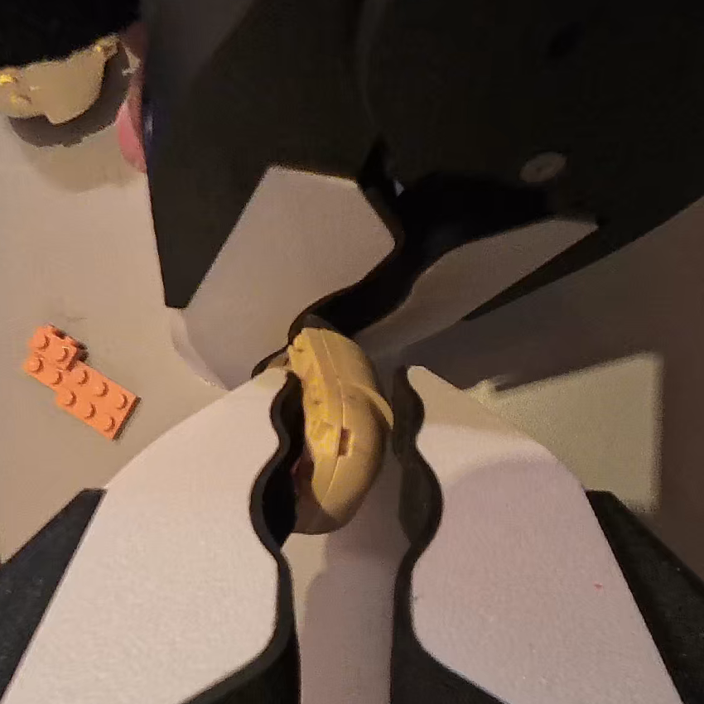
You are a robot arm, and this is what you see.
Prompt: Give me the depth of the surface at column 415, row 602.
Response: 0.073 m.

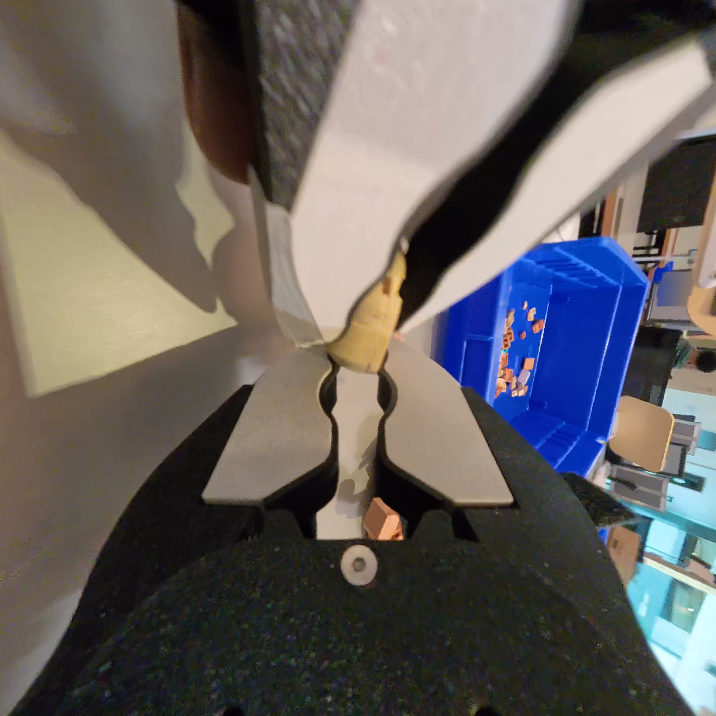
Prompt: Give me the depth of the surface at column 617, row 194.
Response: 1.227 m.

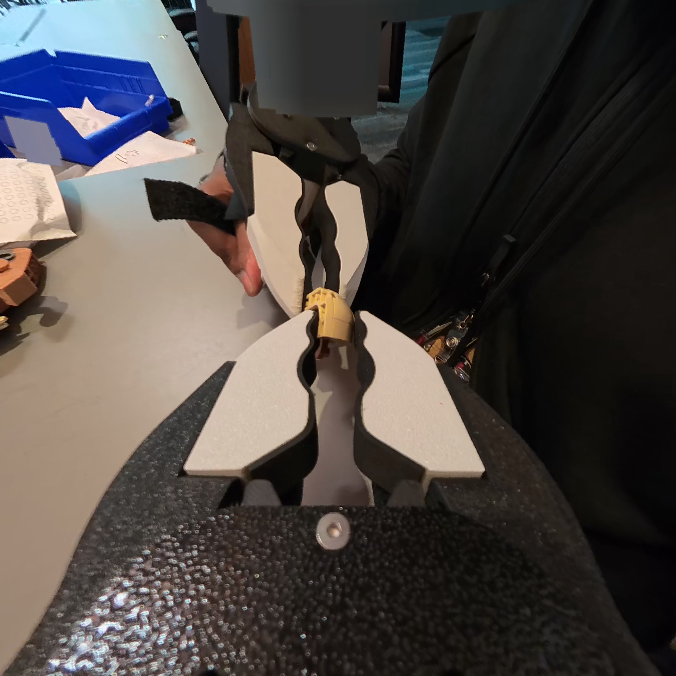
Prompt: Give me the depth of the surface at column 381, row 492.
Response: 0.162 m.

